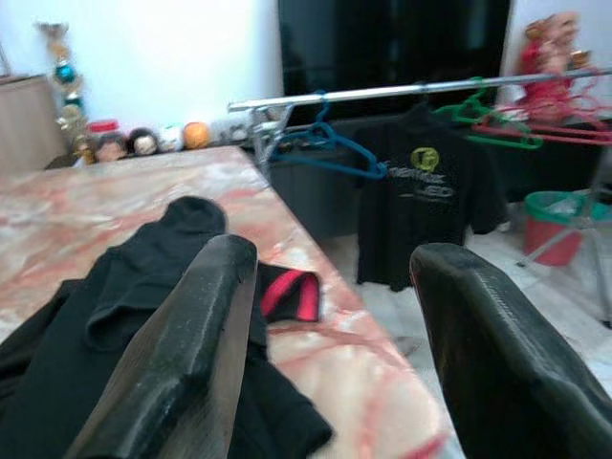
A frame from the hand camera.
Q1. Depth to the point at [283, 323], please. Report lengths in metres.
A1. 0.358

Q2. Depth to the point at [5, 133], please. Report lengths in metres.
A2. 0.994

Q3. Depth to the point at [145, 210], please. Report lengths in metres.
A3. 0.621

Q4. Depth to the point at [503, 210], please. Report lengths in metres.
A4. 0.972

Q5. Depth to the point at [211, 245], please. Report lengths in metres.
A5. 0.095

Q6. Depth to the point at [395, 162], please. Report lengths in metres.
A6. 1.089

